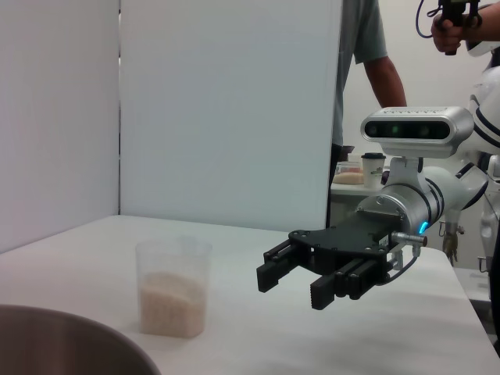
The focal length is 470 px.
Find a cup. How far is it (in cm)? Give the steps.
Position in the image: (173, 266)
Edge pixels: (137, 287), (207, 287)
Apparent size = 207 - 137 = 70 px
True size ≈ 6.2 cm
Distance = focal length · true size / apparent size = 470 · 6.2 / 70 = 41.6 cm
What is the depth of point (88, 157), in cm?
81.4
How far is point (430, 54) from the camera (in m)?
1.985
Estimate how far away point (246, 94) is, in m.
0.816
